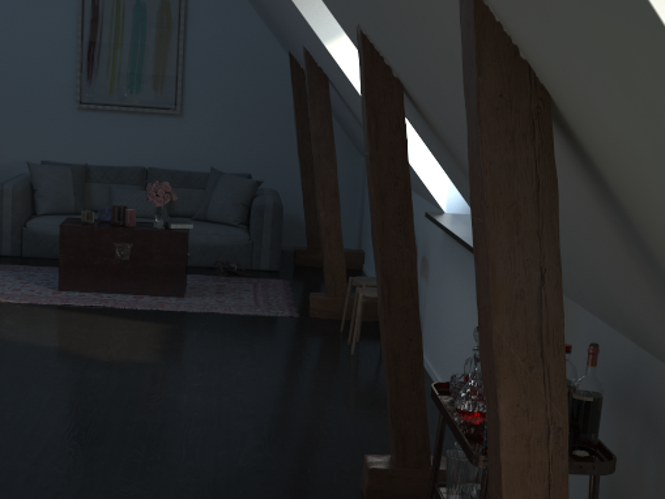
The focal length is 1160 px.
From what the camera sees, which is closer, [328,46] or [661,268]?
[661,268]

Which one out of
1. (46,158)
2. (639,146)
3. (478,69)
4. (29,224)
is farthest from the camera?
(46,158)

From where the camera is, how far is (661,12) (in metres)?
1.49

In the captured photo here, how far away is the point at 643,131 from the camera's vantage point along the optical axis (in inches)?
74.5

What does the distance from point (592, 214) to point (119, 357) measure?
4385 mm

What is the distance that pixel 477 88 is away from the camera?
7.54ft

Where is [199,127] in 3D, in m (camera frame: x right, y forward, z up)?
(-1.25, 10.99, 1.14)

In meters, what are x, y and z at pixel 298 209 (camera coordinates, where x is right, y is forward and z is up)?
(-0.33, 11.18, 0.38)

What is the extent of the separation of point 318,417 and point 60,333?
2.15 metres

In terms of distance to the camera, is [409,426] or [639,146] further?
[409,426]

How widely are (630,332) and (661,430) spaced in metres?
0.33

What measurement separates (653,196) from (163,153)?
9185 mm

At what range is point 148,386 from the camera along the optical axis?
610 centimetres

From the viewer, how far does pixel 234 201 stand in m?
10.1

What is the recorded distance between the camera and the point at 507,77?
7.55 ft

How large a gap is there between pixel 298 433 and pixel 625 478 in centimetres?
227

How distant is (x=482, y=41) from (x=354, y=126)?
6.64 meters

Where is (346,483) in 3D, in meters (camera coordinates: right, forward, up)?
(0.06, 4.82, -0.99)

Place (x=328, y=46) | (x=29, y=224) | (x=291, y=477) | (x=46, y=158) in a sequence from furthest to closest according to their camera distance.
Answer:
1. (x=46, y=158)
2. (x=29, y=224)
3. (x=328, y=46)
4. (x=291, y=477)

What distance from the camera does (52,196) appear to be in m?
9.97

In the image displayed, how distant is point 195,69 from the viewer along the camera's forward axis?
1091 cm

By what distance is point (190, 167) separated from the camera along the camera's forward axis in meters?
11.0
